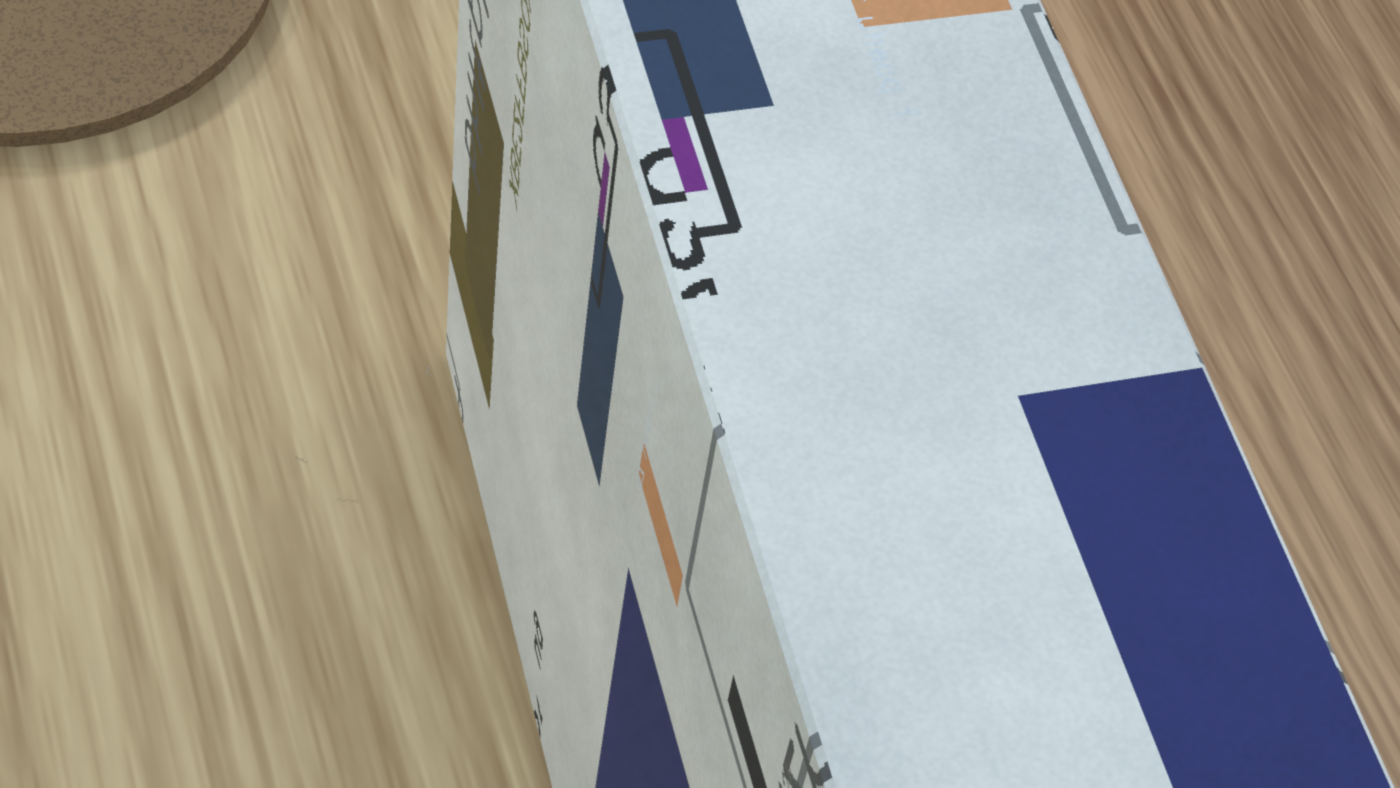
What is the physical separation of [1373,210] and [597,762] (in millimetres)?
1196

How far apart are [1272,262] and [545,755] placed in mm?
1099

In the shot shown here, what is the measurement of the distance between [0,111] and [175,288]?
0.175ft

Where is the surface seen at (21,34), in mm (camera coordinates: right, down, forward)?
(-135, -71, 510)

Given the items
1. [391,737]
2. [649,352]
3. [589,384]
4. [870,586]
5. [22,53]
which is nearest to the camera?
[870,586]

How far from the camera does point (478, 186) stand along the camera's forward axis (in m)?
0.41

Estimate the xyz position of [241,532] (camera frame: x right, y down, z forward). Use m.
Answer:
(-0.081, 0.024, 0.452)

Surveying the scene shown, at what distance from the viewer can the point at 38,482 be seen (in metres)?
0.45

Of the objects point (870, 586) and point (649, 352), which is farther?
point (649, 352)

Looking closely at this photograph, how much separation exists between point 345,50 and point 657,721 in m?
0.23

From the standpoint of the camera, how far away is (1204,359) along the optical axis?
1415mm

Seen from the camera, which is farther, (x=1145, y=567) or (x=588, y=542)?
(x=588, y=542)

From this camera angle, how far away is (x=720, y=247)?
292 mm

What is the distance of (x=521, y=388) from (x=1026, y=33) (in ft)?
0.38

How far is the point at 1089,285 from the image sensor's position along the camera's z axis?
0.29 m

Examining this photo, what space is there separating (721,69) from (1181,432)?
0.233ft

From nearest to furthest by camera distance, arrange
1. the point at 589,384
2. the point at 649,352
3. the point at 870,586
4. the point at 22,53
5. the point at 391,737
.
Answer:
the point at 870,586 < the point at 649,352 < the point at 589,384 < the point at 391,737 < the point at 22,53

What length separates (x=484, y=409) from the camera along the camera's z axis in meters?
0.44

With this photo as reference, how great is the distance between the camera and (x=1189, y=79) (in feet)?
5.05

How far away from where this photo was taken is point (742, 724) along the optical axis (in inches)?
11.22

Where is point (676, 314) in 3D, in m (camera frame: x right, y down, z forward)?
(-0.003, -0.009, 0.287)

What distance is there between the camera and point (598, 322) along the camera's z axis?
332mm
